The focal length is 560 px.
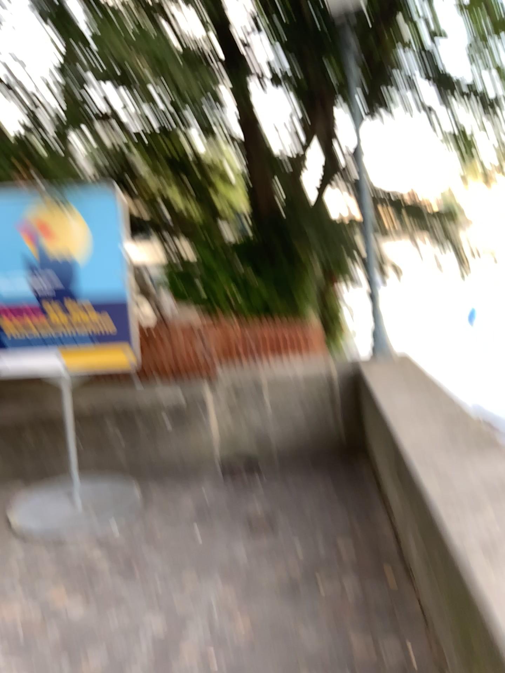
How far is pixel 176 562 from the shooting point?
3137mm

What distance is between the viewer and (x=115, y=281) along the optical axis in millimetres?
3988

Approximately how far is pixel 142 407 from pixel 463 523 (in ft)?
10.7

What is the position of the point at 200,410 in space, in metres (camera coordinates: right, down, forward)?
(-0.44, 0.62, 4.60)

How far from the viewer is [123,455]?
4668 millimetres

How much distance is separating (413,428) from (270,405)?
6.78 ft

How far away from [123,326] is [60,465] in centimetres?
140

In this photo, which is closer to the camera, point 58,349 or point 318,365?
point 58,349

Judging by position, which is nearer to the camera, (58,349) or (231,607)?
(231,607)

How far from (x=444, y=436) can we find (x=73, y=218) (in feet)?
9.37

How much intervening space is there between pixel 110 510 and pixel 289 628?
1.89 meters

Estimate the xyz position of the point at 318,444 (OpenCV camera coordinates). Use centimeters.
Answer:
(53, 89, 458)

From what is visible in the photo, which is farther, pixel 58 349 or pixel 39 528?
pixel 58 349

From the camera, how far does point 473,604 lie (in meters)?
1.43

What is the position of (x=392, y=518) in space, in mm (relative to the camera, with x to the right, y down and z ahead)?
(740, 981, 3016)

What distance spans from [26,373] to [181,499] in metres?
1.42

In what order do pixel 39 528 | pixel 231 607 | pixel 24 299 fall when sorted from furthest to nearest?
1. pixel 24 299
2. pixel 39 528
3. pixel 231 607

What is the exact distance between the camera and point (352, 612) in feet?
8.19

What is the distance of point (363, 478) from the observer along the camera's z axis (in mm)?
3998

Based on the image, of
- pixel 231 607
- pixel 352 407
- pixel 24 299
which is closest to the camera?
pixel 231 607

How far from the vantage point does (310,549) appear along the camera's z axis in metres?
3.08

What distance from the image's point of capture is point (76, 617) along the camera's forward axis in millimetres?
2756

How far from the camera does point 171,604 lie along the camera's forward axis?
2.75m
